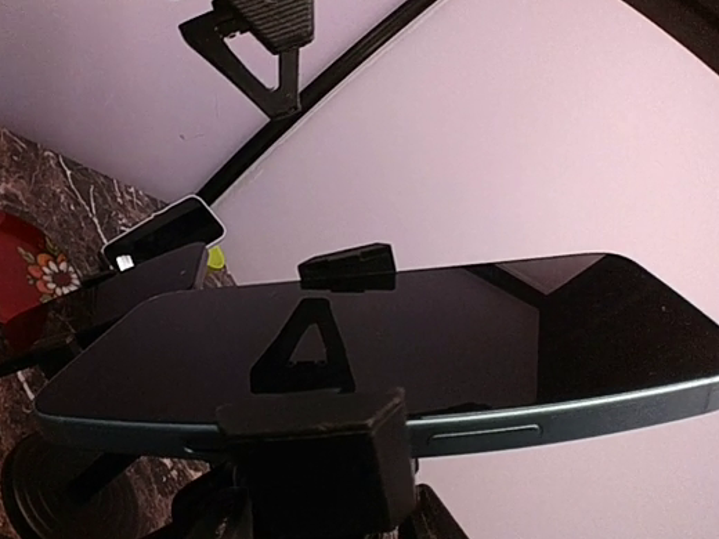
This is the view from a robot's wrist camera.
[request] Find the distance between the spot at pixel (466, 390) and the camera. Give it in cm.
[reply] 7.6 centimeters
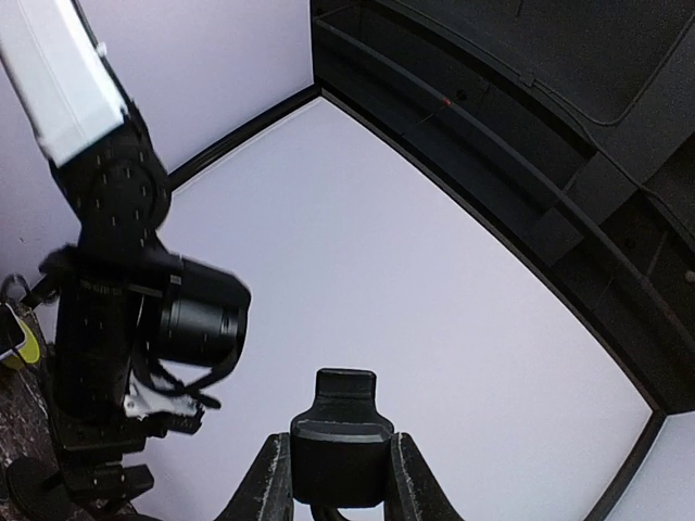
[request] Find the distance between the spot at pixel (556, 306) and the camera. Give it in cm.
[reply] 71.1 centimeters
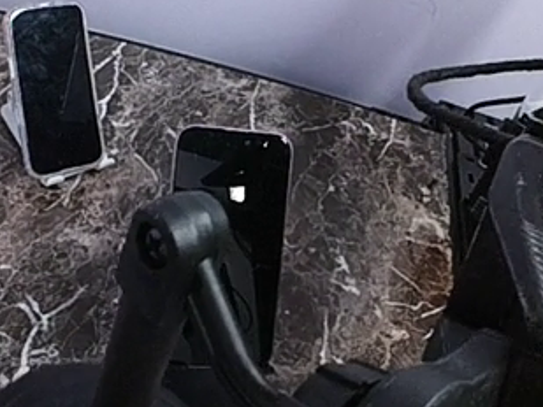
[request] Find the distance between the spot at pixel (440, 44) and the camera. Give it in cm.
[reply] 71.8 centimeters
